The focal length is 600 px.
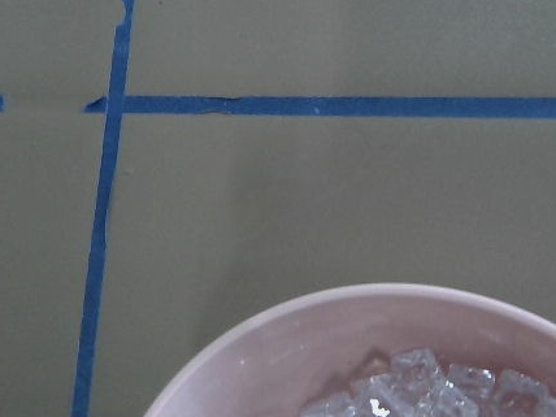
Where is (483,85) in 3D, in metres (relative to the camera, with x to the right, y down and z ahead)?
(0.098, -0.059, 0.277)

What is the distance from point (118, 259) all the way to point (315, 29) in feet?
0.520

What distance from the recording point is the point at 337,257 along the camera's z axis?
0.292 metres

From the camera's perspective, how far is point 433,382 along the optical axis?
9.58 inches

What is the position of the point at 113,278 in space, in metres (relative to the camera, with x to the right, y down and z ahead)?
(-0.086, 0.037, 0.327)

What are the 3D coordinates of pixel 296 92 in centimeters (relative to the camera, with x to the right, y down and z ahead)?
(1.0, -5.9, 30.4)

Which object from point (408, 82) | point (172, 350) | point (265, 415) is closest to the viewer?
point (265, 415)

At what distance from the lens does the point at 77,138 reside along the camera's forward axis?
0.340m

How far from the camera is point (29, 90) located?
351 mm

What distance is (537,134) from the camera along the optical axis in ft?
0.883

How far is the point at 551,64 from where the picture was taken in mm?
269

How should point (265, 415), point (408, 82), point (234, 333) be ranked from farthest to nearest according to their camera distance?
point (408, 82) > point (265, 415) > point (234, 333)

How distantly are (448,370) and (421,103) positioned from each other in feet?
0.407

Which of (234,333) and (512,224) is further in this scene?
(512,224)

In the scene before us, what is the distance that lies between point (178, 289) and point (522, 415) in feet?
0.566

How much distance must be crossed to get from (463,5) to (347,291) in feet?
0.555

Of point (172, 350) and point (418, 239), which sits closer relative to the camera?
point (418, 239)

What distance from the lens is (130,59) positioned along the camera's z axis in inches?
13.12

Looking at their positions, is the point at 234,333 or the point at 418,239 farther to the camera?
the point at 418,239

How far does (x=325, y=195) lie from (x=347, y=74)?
0.062 meters

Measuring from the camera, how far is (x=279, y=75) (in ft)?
1.007

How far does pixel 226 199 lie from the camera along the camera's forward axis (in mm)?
311

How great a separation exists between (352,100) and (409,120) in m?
0.030
